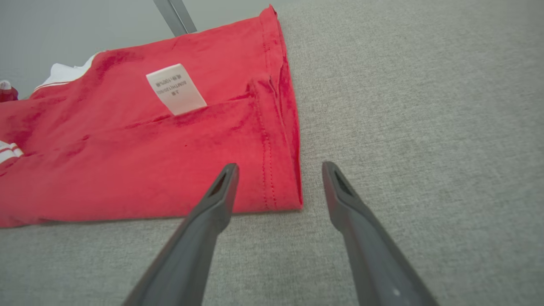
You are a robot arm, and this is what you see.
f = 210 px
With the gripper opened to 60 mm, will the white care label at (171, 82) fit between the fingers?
yes
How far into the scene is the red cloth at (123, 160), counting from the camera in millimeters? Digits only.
159
